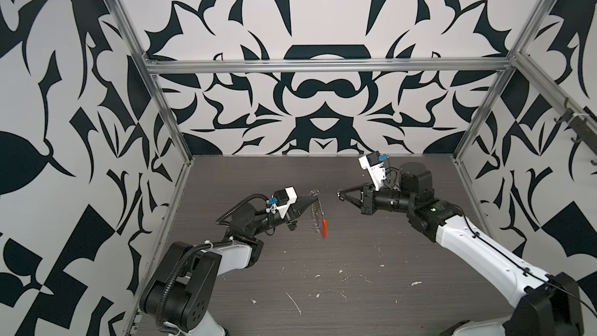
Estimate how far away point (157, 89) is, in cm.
101.3
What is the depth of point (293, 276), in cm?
91.1
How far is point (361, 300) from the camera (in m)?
0.861
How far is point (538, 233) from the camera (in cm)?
84.7
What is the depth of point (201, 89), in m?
1.041
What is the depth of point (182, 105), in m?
1.091
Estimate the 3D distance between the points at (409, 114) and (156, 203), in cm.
103.1
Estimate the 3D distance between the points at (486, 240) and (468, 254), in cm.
4.0
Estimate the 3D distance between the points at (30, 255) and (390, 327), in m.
0.865
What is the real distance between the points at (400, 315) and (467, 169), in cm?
75.0
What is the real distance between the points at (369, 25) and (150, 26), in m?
0.670
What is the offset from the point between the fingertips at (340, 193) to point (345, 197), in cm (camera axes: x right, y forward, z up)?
1.3, -1.1, -1.1
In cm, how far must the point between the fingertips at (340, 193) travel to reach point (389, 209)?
14.0
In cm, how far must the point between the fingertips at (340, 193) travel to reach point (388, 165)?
14.9
